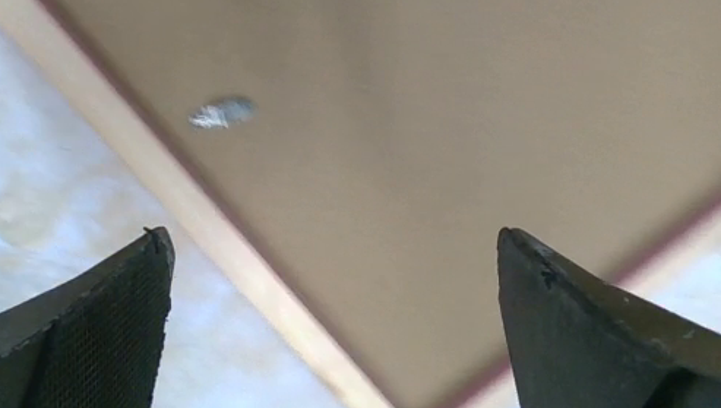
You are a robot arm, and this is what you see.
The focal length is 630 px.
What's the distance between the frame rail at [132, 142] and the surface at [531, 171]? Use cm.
Roughly 17.1 cm.

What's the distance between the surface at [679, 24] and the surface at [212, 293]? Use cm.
Roughly 23.6 cm.

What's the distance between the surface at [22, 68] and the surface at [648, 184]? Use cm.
Roughly 27.5 cm.

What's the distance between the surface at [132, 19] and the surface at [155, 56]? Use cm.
Roughly 1.5 cm.

